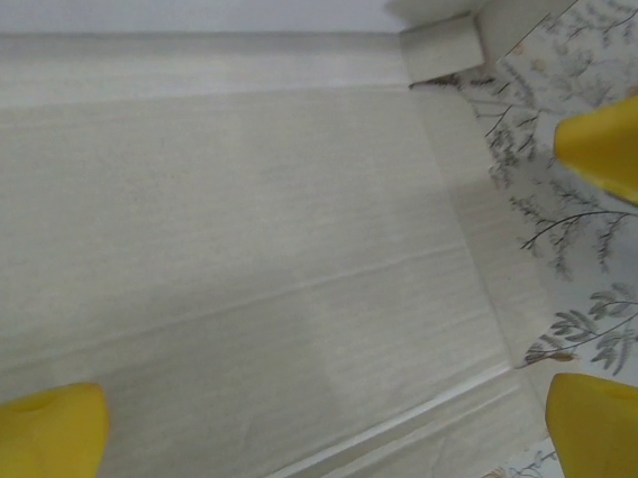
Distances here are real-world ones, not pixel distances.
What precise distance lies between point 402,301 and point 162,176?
0.097 m

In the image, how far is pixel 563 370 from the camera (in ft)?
0.609

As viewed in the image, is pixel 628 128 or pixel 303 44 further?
pixel 303 44

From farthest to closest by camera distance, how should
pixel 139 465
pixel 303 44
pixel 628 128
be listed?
pixel 303 44
pixel 628 128
pixel 139 465

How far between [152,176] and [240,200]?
1.19 inches

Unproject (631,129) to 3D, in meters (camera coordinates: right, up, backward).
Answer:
(0.115, 0.040, -0.160)

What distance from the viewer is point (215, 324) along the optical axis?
138 millimetres

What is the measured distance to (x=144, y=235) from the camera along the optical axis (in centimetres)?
13.7

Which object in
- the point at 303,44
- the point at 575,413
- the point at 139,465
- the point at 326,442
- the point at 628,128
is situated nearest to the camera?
the point at 575,413

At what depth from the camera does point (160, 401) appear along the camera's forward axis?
126 mm

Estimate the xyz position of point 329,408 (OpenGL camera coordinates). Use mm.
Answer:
(3, -56, -144)

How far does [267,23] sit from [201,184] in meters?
0.075

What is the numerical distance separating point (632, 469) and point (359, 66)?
17.0 centimetres

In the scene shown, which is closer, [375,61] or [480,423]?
[480,423]

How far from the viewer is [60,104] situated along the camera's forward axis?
0.456 ft

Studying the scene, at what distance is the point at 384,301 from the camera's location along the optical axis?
163mm

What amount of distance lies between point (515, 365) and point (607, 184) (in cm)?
7.9

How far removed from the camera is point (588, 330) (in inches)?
7.82

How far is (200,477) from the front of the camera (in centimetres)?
12.4

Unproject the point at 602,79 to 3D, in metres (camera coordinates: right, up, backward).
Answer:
(0.172, 0.097, -0.264)

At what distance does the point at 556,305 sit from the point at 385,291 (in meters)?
0.088

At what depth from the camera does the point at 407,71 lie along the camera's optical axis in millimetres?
203

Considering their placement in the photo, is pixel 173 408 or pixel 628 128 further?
pixel 628 128
